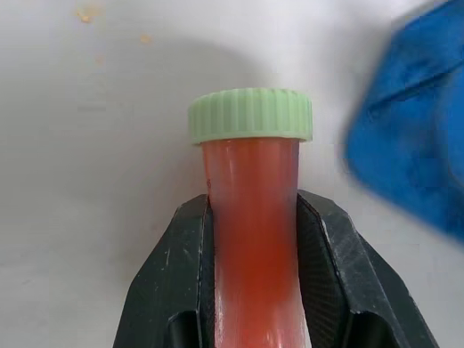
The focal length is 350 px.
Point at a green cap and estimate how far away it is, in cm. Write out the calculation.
Position in the image: (248, 112)
Edges: (188, 117), (310, 113)
Apparent size = √((310 - 188)² + (117 - 113)²) = 122 px
Real size ≈ 3.1 cm
Depth = focal length · real size / apparent size = 350 · 3.1 / 122 = 8.9 cm
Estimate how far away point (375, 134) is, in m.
0.131
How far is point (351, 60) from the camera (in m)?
0.134
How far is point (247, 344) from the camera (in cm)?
8.9
